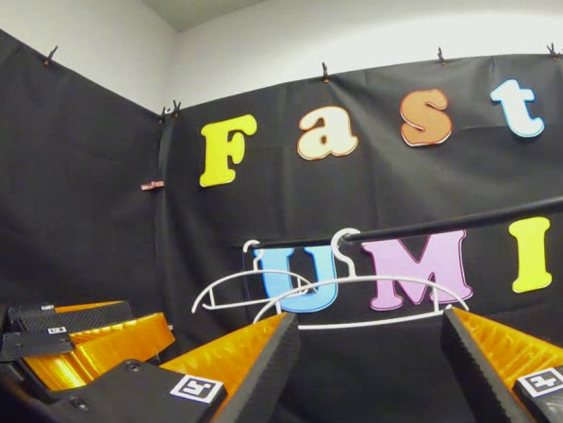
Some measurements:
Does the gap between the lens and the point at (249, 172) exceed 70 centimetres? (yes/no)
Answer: Yes
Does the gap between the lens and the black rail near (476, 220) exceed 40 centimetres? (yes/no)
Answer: No
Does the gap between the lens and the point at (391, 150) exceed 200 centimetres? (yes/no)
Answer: No
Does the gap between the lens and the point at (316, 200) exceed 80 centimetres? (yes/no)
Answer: Yes
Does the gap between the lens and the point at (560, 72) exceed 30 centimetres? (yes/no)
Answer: Yes
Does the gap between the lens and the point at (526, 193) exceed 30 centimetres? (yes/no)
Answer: Yes
